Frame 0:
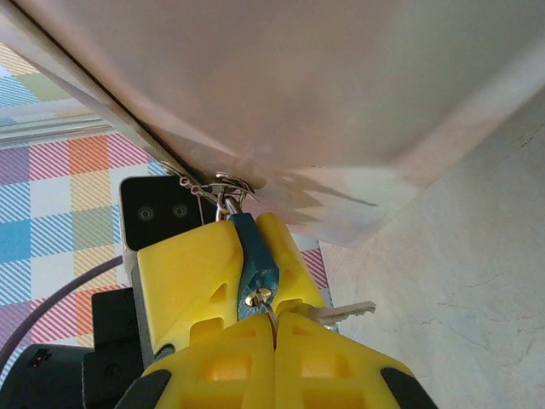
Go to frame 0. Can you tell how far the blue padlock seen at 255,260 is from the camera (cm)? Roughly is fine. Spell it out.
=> Nine centimetres.
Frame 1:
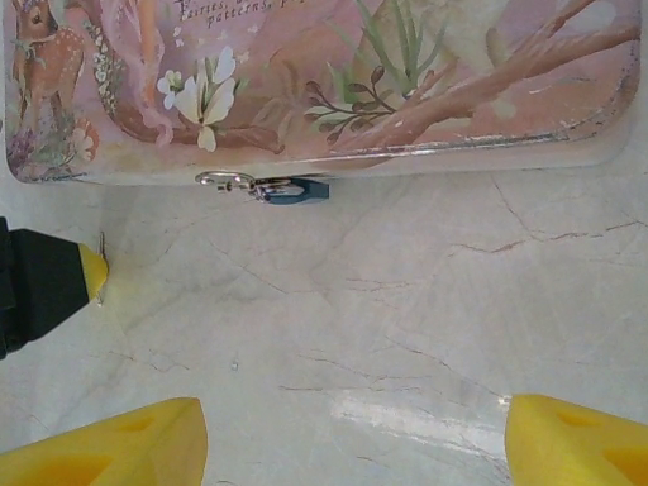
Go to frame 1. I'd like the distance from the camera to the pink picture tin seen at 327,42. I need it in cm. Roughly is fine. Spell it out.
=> Fourteen centimetres.
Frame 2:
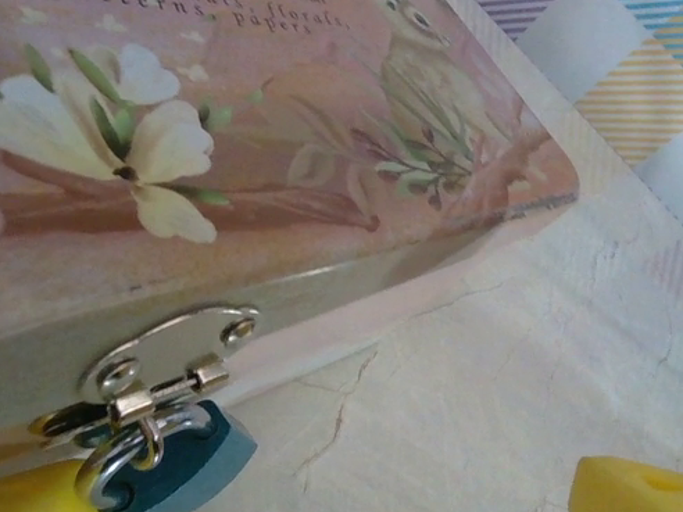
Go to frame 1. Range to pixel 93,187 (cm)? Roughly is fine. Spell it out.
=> Thirty-four centimetres.
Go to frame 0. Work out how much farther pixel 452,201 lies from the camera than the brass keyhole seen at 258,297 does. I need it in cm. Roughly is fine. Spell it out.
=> Fourteen centimetres.
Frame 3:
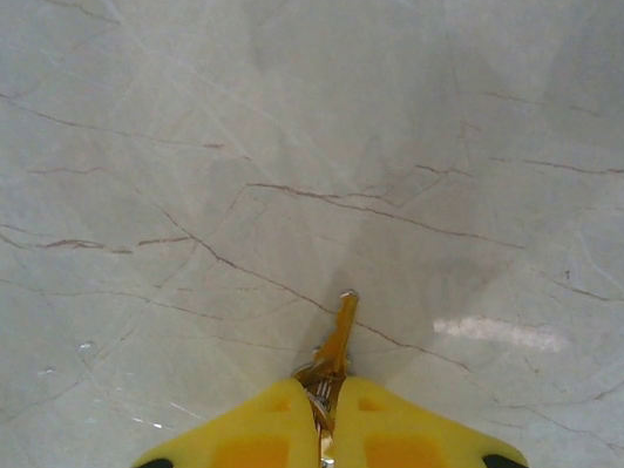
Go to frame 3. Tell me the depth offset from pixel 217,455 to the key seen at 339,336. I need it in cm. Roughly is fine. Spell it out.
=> Two centimetres.
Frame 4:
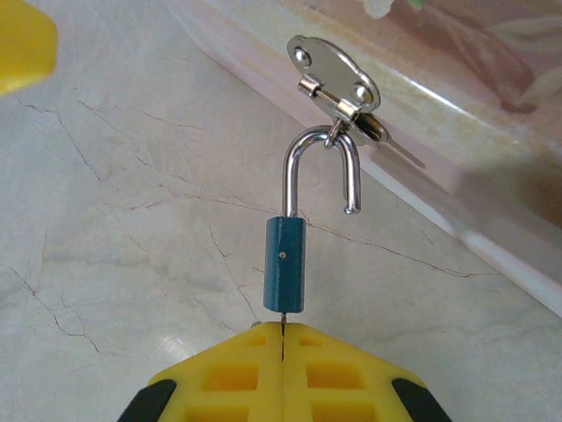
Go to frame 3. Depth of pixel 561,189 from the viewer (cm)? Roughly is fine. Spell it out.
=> Eight centimetres.
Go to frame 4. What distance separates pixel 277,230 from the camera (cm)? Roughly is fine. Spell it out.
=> Nine centimetres.
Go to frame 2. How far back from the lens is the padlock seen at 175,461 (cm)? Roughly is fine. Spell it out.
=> Nine centimetres.
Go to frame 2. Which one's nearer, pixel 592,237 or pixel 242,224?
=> Pixel 242,224.
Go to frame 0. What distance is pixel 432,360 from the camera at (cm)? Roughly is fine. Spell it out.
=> Thirty centimetres.
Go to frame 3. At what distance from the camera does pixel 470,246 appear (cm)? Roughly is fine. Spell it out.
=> Eight centimetres.
